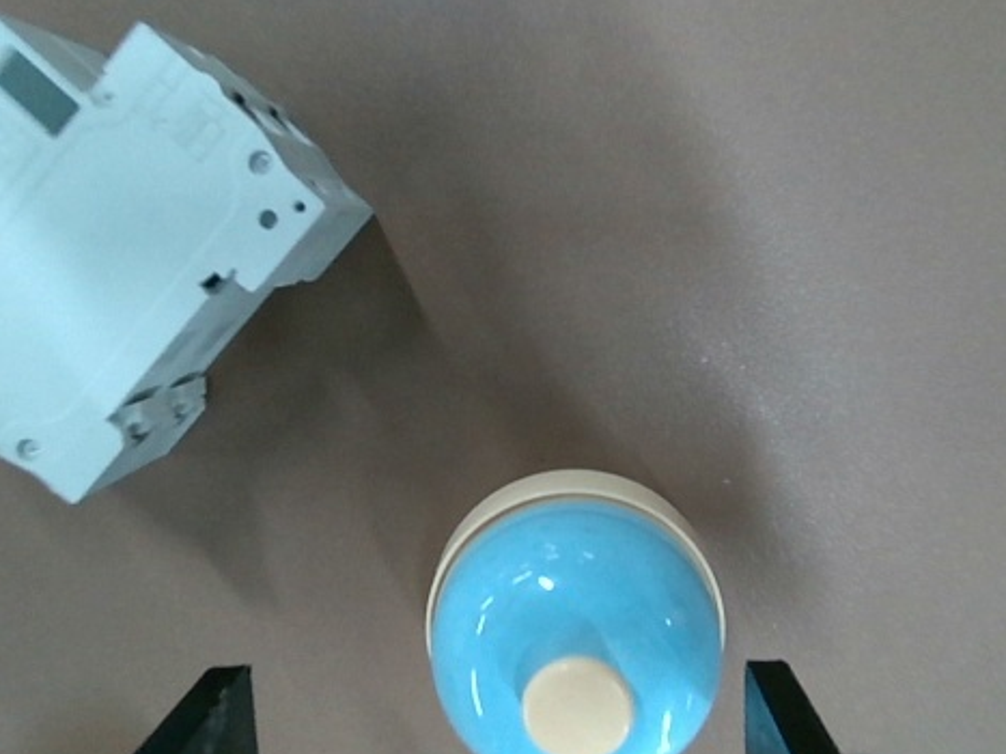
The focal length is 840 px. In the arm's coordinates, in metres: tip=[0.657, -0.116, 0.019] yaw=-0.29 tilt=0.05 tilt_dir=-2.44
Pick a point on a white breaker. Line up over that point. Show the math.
White breaker: pixel (98, 218)
Where the gripper would land: (499, 677)
Offset right in the picture ≈ -0.065 m
Offset up in the picture ≈ 0.090 m
Picture right, in the arm's axes = (cos(yaw), sin(yaw)) = (cos(-0.29), sin(-0.29)) = (0.958, -0.286)
Picture up, in the arm's axes = (-sin(yaw), cos(yaw)) = (0.286, 0.958)
Move = offset right × picture right + offset up × picture up = -0.065 × (0.958, -0.286) + 0.090 × (0.286, 0.958) = (-0.037, 0.105) m
New position = tip + move = (0.657, -0.116) + (-0.037, 0.105) = (0.620, -0.011) m
Distance to move = √((-0.037)² + 0.105²) = 0.111 m
Lined up to begin with (within 0.02 m)? 0.111 ≥ 0.02, so no
